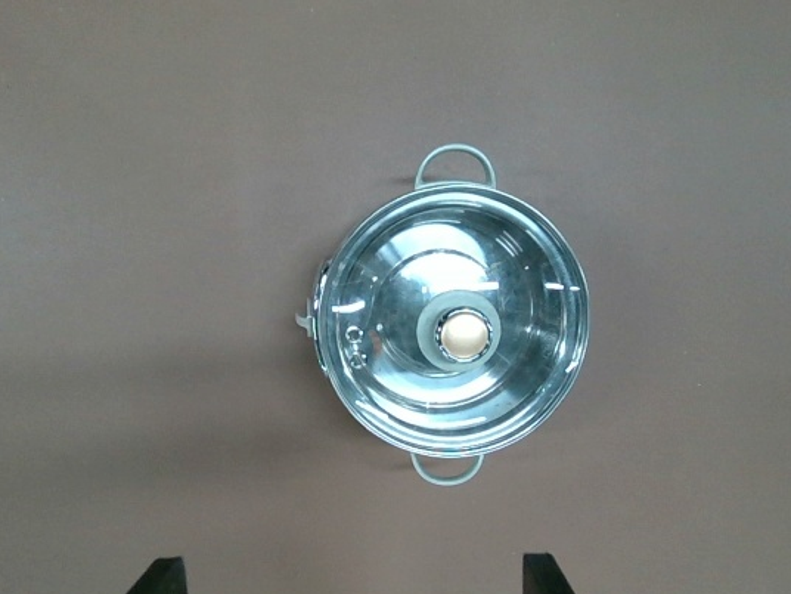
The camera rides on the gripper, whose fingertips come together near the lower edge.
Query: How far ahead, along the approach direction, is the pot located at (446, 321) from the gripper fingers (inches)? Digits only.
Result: 12
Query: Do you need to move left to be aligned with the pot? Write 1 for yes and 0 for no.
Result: 0
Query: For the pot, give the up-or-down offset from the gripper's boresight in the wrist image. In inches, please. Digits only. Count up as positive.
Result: +2
